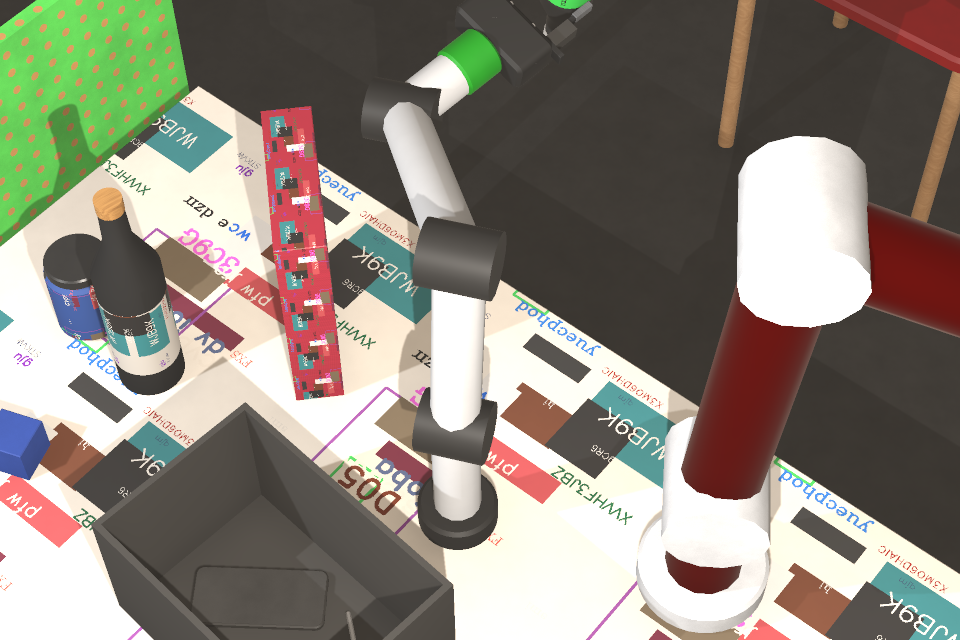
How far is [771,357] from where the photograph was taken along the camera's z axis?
5.102 ft

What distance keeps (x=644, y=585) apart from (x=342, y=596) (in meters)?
0.316

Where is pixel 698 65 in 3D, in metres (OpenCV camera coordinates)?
(0.402, -0.468, 3.391)

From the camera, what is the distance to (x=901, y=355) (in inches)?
118.21

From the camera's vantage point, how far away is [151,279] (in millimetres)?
1949

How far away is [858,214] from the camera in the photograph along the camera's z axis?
1447mm

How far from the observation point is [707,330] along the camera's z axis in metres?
3.035

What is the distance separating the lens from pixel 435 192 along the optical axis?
1731mm

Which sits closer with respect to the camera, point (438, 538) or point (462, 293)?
point (462, 293)

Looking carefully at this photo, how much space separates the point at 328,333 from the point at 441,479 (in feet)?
0.712

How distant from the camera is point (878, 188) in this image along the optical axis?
321.3 centimetres

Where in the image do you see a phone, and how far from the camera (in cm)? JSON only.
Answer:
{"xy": [260, 598], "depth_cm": 192.6}

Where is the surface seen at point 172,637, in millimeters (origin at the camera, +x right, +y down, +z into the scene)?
(-306, 316, 1837)

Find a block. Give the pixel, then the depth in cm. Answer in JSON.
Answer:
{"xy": [21, 444], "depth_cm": 199.5}

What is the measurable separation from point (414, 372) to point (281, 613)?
33.8cm

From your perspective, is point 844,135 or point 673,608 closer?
point 673,608

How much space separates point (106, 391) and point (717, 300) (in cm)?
128.0

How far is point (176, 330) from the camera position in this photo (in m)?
2.058

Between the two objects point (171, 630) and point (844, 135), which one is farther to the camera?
point (844, 135)
